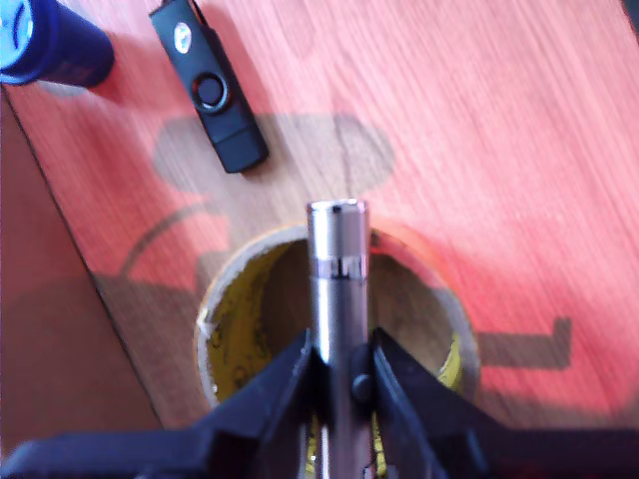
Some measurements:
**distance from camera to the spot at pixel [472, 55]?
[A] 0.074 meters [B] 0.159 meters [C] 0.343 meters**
B

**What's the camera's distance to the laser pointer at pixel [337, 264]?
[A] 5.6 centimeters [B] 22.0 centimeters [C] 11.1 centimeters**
C

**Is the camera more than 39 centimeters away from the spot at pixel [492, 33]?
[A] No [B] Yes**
A

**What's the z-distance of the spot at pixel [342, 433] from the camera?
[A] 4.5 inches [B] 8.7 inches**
A

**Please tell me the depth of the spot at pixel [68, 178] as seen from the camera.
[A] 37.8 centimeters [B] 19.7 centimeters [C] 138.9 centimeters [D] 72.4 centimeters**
B

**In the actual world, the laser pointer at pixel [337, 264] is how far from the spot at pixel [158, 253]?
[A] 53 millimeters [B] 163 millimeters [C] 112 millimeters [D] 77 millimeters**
C

